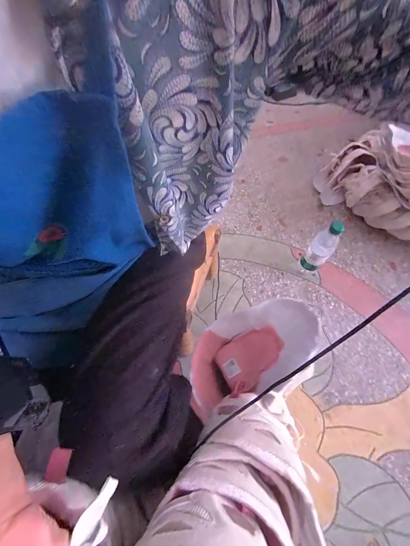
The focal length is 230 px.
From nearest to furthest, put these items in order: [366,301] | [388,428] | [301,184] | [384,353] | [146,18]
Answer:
[146,18]
[388,428]
[384,353]
[366,301]
[301,184]

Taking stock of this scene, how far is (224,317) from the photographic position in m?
0.429

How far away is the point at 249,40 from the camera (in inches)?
6.41

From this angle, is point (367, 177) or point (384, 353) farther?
point (367, 177)

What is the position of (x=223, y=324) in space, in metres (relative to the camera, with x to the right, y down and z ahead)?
(0.034, 0.095, 0.426)

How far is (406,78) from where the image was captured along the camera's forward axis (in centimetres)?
18.0

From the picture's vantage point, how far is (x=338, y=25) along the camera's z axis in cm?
16.4

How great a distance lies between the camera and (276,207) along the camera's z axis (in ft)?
2.926

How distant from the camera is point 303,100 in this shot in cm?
22.6

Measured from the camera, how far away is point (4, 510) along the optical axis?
152 mm

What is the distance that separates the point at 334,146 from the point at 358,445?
44.06 inches

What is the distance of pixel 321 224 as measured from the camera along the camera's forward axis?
2.758 feet

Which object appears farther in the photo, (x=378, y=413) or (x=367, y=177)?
(x=367, y=177)

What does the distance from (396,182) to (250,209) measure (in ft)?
1.443

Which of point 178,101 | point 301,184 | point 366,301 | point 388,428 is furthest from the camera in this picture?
point 301,184

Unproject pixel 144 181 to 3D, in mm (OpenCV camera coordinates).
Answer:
(-55, -83, 210)

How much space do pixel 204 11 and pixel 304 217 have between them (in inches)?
31.94

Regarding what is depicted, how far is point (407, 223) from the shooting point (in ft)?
2.226

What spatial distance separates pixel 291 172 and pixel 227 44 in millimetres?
945

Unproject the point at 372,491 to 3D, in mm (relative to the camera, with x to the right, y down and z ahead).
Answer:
(376, 490, 521)

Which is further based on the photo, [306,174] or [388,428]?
[306,174]

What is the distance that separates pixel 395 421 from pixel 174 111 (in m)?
0.807

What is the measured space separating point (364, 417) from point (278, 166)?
0.928 metres
